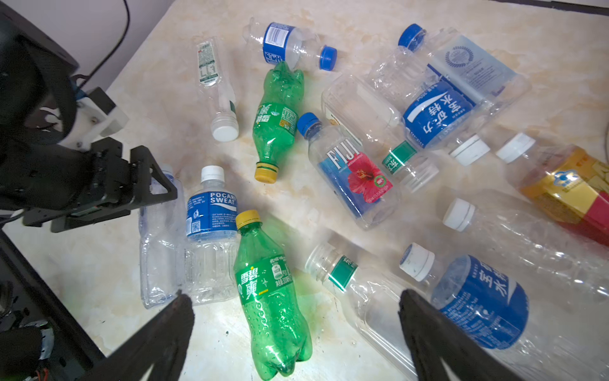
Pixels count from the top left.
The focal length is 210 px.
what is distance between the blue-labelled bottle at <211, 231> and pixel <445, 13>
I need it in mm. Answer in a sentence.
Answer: They're about 472 mm apart.
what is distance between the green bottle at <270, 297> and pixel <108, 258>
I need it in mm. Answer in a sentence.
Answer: They're about 295 mm apart.
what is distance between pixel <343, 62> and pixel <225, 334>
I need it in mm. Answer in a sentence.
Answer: They're about 415 mm apart.
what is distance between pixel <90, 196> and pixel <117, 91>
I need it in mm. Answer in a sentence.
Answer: They're about 372 mm apart.
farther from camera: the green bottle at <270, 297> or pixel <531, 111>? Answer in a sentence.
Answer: The more distant is pixel <531, 111>.
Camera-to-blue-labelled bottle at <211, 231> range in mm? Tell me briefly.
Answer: 251 mm.
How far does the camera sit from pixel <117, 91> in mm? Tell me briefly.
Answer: About 456 mm from the camera.
